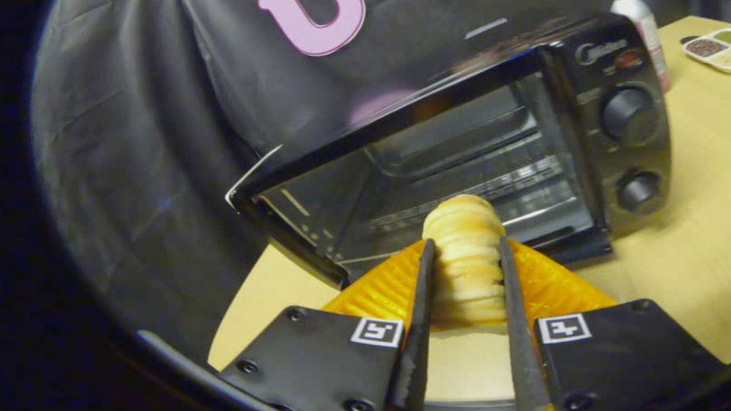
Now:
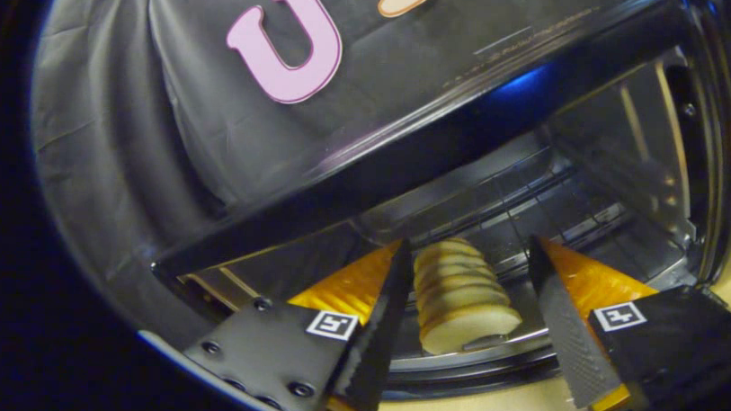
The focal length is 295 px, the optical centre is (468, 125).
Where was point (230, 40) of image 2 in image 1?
[262, 3]
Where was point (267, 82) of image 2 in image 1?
[296, 38]
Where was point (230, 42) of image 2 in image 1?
[262, 4]
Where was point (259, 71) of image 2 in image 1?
[289, 29]
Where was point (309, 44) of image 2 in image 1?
[336, 6]
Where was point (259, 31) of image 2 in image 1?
out of view
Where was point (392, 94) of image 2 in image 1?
[408, 51]
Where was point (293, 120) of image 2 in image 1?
[320, 69]
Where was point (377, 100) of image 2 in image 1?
[394, 55]
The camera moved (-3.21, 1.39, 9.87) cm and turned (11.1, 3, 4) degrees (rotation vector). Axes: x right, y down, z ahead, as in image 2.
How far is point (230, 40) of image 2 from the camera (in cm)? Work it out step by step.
Same point in image 1: (262, 3)
Lens distortion: too large to triangulate
Depth ≈ 51.9 cm
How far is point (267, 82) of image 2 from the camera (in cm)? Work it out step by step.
Same point in image 1: (296, 38)
Lens distortion: too large to triangulate
Depth ≈ 55.6 cm
